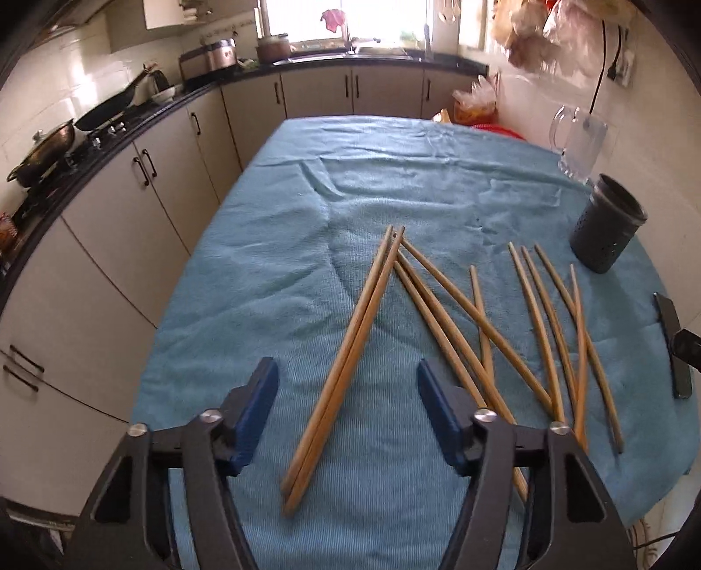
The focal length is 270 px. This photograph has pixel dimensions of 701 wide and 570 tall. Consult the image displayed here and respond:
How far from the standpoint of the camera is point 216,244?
252 mm

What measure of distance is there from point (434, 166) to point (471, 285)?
0.702 ft

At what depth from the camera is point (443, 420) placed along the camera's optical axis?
8.1 cm

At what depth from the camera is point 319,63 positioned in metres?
0.98

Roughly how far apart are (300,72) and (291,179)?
1205 mm

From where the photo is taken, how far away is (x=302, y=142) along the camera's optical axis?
397 mm

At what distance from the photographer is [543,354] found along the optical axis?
169 mm

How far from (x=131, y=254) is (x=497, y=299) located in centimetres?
100.9

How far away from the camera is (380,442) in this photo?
0.15 metres

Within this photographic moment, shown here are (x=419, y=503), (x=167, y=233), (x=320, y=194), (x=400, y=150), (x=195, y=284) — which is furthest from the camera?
(x=167, y=233)

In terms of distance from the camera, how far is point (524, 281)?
0.697ft

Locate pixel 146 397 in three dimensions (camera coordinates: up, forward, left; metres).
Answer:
(-0.083, 0.157, 0.160)

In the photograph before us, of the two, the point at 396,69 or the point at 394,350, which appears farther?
the point at 396,69

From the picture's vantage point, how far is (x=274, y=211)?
280mm

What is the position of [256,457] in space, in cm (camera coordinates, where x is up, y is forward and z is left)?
(-10.4, 13.9, 5.8)

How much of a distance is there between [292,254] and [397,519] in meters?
0.23

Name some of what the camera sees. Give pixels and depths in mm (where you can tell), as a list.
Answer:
- blue tablecloth (306, 211): 278 mm
- dark utensil cup (607, 223)
- clear glass pitcher (578, 145)

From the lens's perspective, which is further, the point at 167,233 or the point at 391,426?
the point at 167,233
